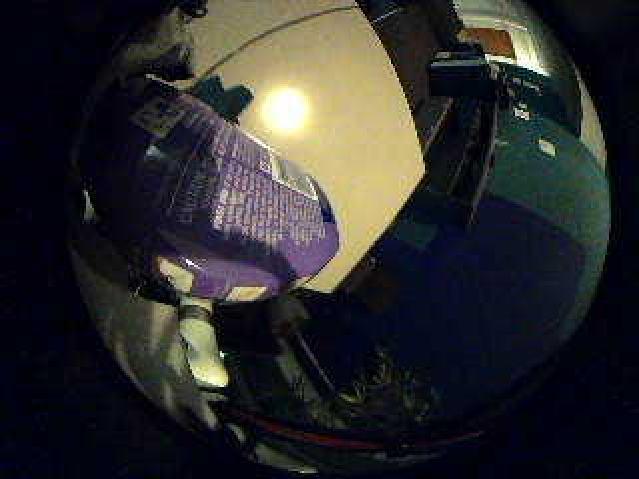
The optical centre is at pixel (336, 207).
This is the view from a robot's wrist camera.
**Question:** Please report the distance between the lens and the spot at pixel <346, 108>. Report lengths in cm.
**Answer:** approx. 38cm

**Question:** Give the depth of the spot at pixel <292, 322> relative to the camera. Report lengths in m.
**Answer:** approx. 1.22m

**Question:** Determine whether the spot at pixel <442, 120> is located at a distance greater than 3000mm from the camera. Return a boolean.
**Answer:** false

